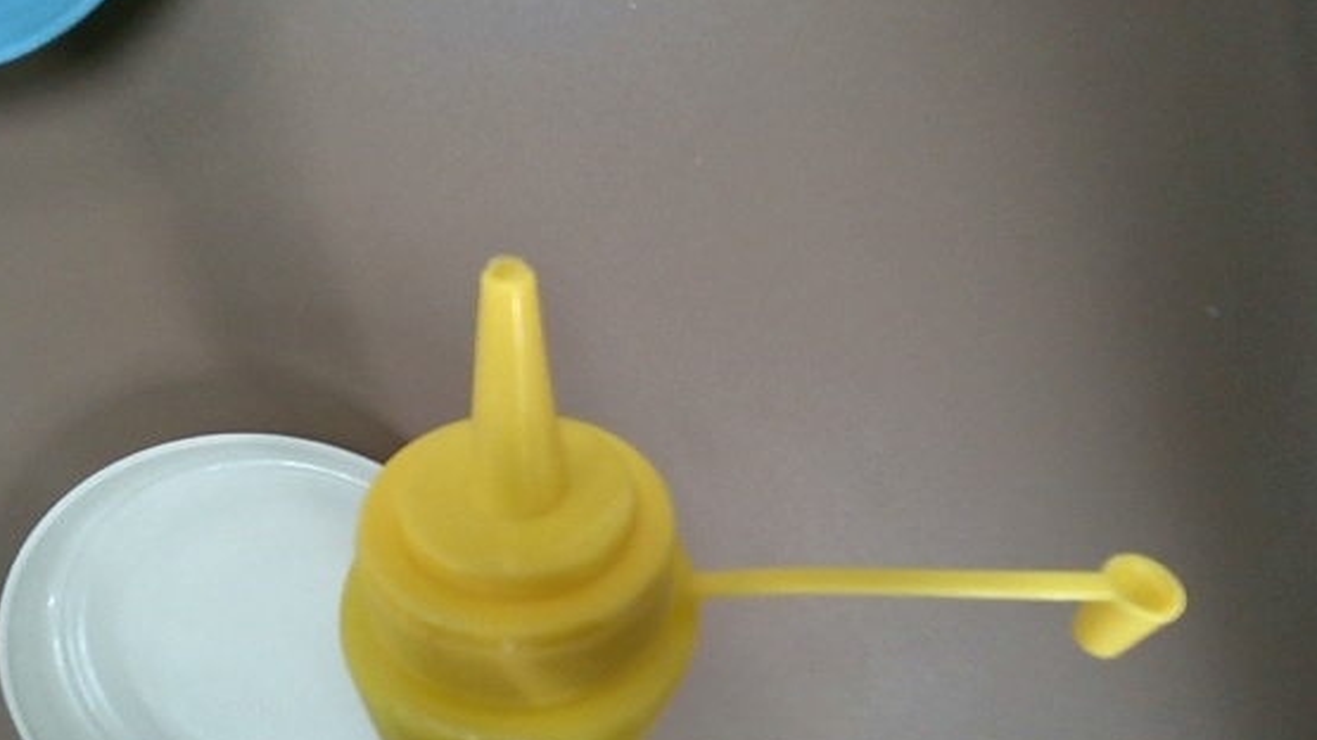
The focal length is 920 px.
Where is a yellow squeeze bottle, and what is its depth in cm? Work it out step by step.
Pixel: (518, 601)
Edges: (345, 594), (661, 709)
Size in pixels = √((661 − 345)² + (709 − 594)²) = 336 px
Actual size ≈ 3.9 cm
Depth = focal length × actual size ÷ size in pixels = 920 × 3.9 ÷ 336 = 10.7 cm
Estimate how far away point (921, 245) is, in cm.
34.0
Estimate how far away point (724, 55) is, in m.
0.310
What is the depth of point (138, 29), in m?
0.293
